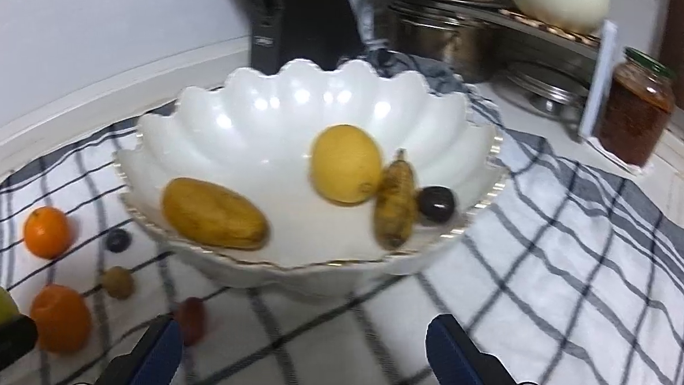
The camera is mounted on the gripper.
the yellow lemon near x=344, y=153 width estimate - 51 millimeters.
